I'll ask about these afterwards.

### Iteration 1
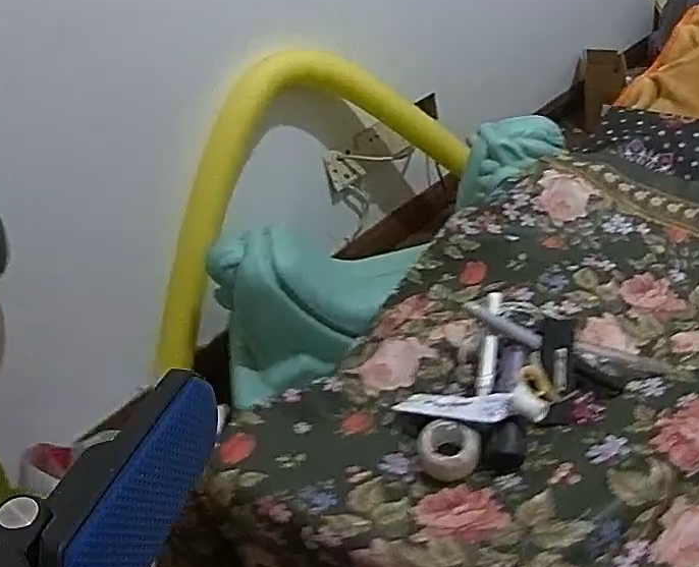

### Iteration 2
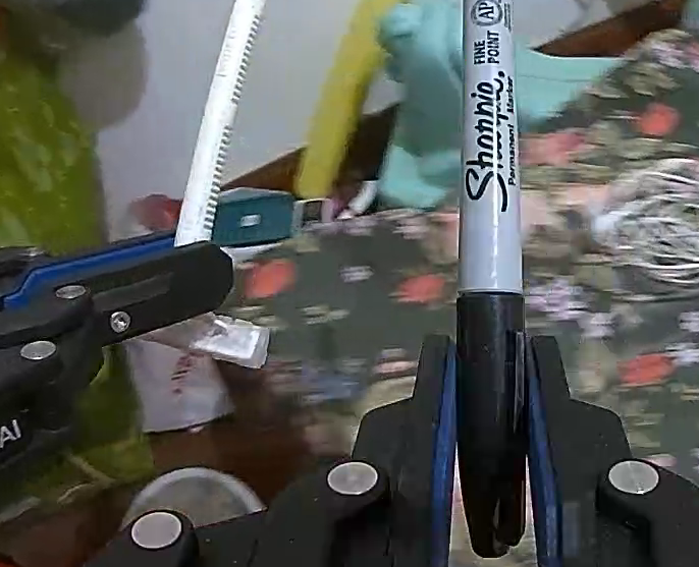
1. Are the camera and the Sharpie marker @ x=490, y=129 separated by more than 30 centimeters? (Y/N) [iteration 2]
N
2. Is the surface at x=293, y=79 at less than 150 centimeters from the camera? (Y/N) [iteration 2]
Y
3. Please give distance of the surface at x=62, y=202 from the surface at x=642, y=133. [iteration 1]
Roughly 78.9 centimeters
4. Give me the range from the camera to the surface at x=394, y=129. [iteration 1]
Roughly 114.4 centimeters
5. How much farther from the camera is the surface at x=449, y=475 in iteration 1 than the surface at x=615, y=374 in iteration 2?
11.1 centimeters
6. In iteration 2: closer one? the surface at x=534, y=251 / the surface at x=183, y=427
The surface at x=534, y=251
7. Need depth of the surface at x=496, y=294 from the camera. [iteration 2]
Roughly 11.3 centimeters
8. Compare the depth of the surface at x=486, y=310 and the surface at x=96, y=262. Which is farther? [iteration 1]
The surface at x=96, y=262
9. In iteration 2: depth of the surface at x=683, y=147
Roughly 32.5 centimeters
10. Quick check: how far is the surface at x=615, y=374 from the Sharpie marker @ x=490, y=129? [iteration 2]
Roughly 19.4 centimeters
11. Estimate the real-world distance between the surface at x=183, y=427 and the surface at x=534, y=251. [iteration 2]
Roughly 70.7 centimeters
